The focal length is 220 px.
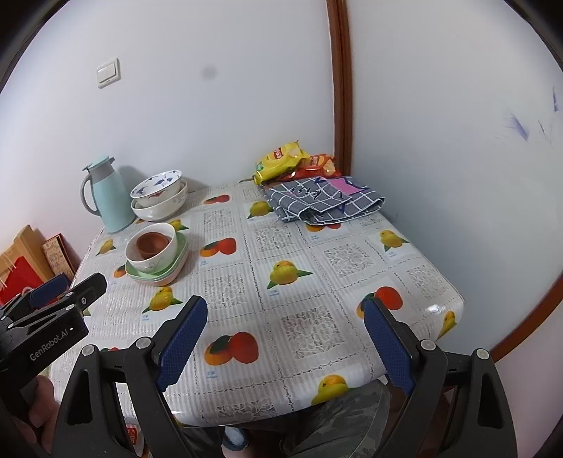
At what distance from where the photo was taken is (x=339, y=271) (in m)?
0.39

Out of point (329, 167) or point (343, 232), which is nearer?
point (343, 232)

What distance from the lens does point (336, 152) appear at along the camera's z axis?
0.81 metres

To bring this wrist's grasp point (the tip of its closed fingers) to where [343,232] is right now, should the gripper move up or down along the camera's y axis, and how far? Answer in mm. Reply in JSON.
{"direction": "up", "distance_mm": 54}

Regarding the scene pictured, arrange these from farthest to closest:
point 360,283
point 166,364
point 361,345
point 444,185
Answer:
point 444,185
point 360,283
point 361,345
point 166,364

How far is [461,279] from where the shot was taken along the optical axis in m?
0.42

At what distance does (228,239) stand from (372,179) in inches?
21.23

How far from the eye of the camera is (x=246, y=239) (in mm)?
477

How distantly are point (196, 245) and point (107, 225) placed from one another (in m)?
0.39

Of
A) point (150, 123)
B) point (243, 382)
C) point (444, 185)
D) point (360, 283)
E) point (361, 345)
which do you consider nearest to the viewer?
point (243, 382)

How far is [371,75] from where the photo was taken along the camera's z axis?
1.661 ft

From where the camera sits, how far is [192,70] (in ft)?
1.59

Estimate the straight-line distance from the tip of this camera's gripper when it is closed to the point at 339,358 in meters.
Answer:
0.20

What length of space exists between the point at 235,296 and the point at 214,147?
540 millimetres

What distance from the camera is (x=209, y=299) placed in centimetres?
35.6

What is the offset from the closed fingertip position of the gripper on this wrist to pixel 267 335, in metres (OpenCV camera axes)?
(-0.028, 0.106, 0.173)

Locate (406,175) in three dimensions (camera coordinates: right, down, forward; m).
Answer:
(0.351, -0.190, 0.544)

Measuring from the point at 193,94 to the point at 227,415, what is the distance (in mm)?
803

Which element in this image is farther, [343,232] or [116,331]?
[343,232]

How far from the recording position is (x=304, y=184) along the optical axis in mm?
576

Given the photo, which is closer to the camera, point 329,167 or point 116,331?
point 116,331

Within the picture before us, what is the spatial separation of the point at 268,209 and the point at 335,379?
441mm

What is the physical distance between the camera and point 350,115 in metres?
0.69

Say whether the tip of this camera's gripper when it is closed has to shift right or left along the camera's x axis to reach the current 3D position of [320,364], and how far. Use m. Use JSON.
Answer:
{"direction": "right", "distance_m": 0.047}

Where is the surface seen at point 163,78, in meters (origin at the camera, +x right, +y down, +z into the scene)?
(-0.392, -0.515, 0.464)

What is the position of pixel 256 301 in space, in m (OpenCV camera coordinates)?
(-0.050, 0.102, 0.353)

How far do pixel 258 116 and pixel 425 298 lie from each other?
714 millimetres
